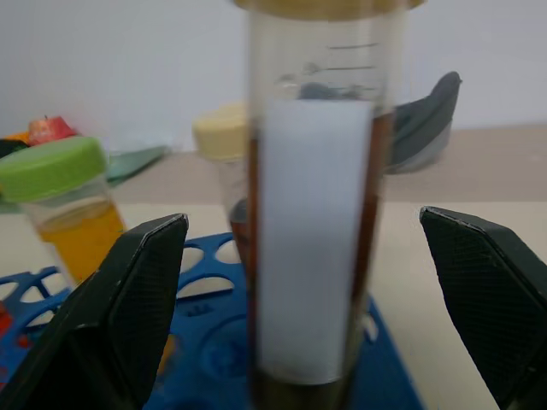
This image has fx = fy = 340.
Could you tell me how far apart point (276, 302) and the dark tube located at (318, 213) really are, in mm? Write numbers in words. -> twenty-seven millimetres
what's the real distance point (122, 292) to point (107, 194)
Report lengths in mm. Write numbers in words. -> sixty-eight millimetres
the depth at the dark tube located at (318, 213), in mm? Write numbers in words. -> sixty-three millimetres
